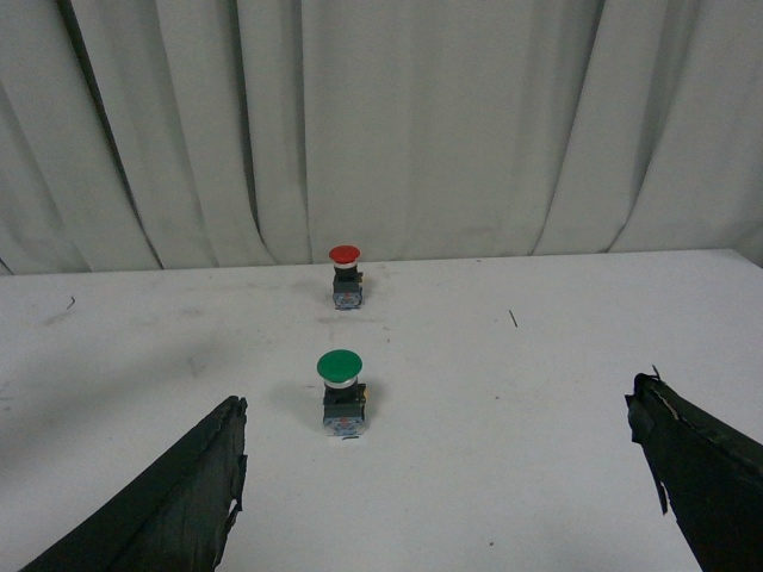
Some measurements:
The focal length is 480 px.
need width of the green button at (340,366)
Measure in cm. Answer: About 3.5 centimeters
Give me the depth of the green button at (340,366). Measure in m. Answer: About 0.396 meters
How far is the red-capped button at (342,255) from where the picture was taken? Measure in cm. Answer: About 58.0 centimeters
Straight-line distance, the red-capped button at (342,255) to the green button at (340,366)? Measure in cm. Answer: About 21.3 centimeters
